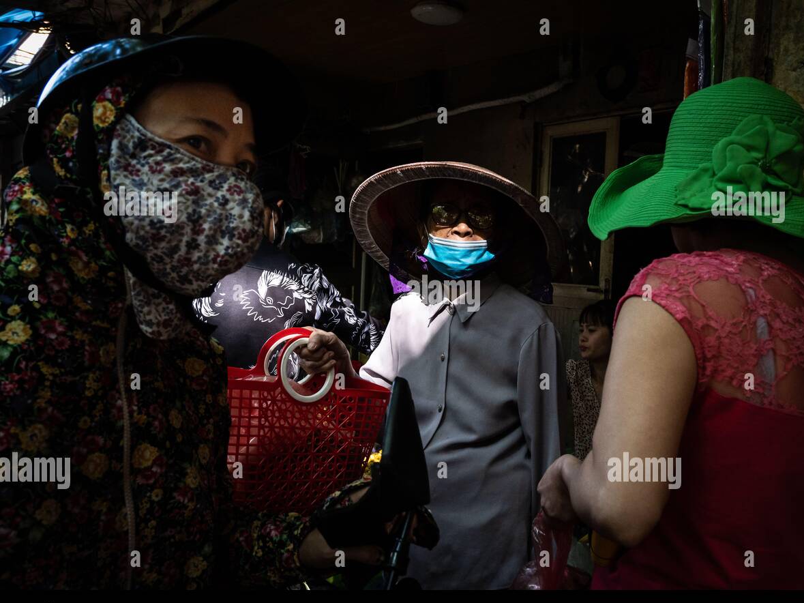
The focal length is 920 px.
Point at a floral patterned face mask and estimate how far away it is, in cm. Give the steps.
Position in the image: (178, 222)
Opposite edges: (130, 115), (183, 325)
Span in pixels = √((183 − 130)² + (325 − 115)²) = 217 px
True span ≈ 24.4 cm
Depth = focal length × true span / span in pixels = 920 × 24.4 / 217 = 103.4 cm
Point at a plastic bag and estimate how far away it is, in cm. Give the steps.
Position in the image: (546, 556)
Opposite edges: (535, 589), (557, 524)
Span in pixels = √((557 − 535)² + (589 − 524)²) = 69 px
True span ≈ 10.3 cm
Depth = focal length × true span / span in pixels = 920 × 10.3 / 69 = 137.3 cm
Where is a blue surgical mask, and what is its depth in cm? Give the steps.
Position in the image: (457, 256)
Opposite edges: (423, 254), (492, 260)
Span in pixels = √((492 − 423)² + (260 − 254)²) = 69 px
True span ≈ 14.0 cm
Depth = focal length × true span / span in pixels = 920 × 14.0 / 69 = 186.7 cm
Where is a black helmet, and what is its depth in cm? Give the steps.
Position in the image: (182, 59)
Opposite edges: (54, 76), (293, 83)
Span in pixels = √((293 − 54)² + (83 − 76)²) = 239 px
True span ≈ 27.7 cm
Depth = focal length × true span / span in pixels = 920 × 27.7 / 239 = 106.6 cm
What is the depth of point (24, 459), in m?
0.958
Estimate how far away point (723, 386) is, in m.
1.117
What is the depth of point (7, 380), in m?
0.960
